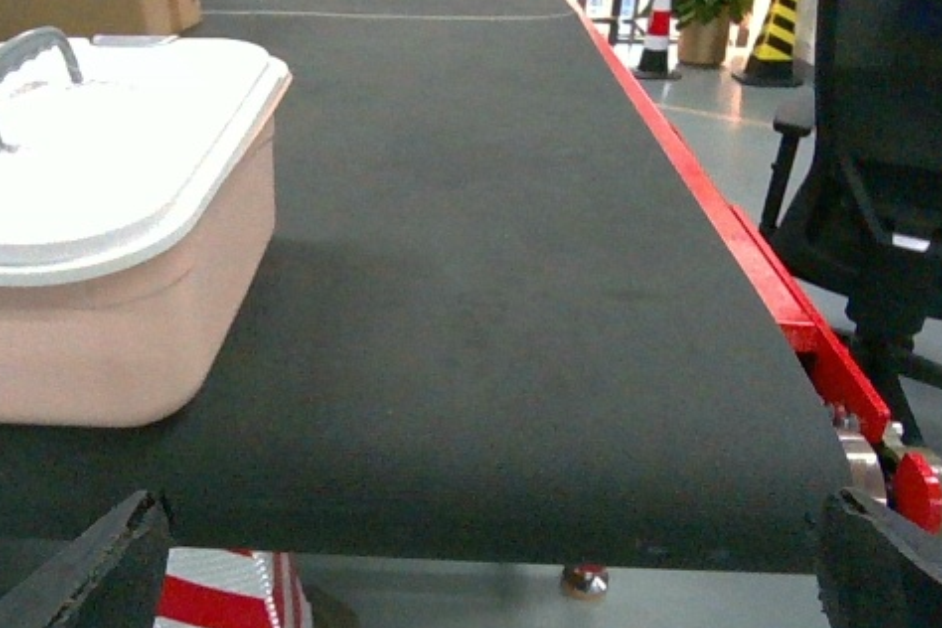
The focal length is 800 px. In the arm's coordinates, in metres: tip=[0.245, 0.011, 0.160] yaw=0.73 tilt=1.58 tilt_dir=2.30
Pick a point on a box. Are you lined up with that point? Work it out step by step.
Box: at (64, 338)
Where the gripper would land if lowered vertically: below the picture
Gap right in the picture ≈ -0.196 m
Gap up in the picture ≈ 0.280 m
Picture right, in the arm's axes = (cos(yaw), sin(yaw)) = (cos(0.73), sin(0.73)) = (0.745, 0.667)
Picture up, in the arm's axes = (-sin(yaw), cos(yaw)) = (-0.667, 0.745)
Move = gap right × picture right + gap up × picture up = -0.196 × (0.745, 0.667) + 0.280 × (-0.667, 0.745) = (-0.333, 0.078) m
Goal = tip + move = (0.245, 0.011) + (-0.333, 0.078) = (-0.088, 0.089) m
Distance to move = √((-0.333)² + 0.078²) = 0.342 m
Lined up (within 0.02 m)? 0.342 ≥ 0.02, so no
